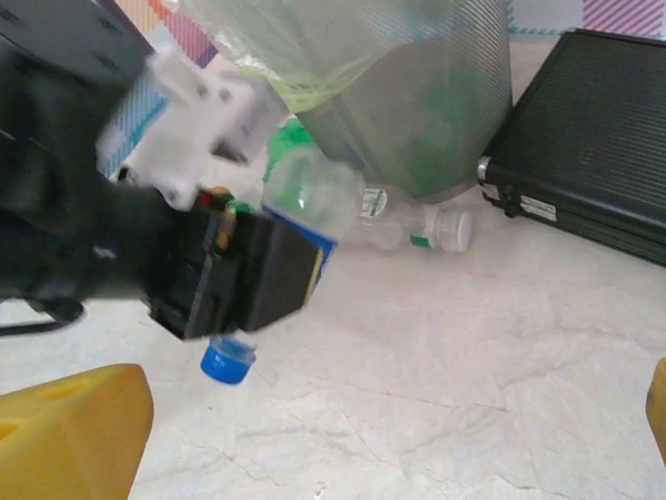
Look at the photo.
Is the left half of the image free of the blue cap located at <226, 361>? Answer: no
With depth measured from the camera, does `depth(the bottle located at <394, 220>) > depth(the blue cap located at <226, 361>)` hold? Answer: yes
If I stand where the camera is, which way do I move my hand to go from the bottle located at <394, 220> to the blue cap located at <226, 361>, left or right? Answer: left
